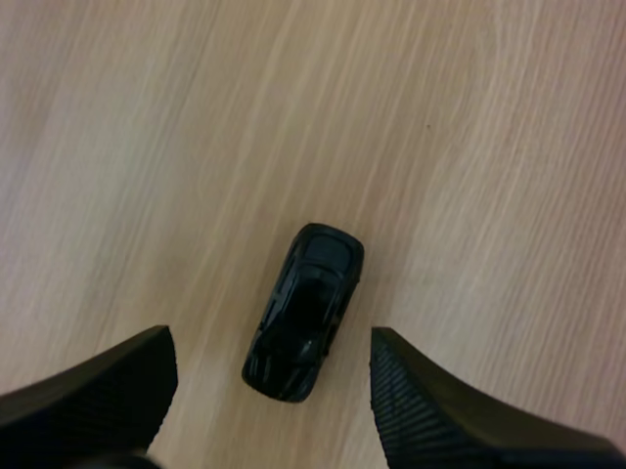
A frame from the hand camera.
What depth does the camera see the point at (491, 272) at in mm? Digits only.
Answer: 157
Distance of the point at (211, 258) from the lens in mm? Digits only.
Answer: 155
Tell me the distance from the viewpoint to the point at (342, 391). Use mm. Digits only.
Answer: 156
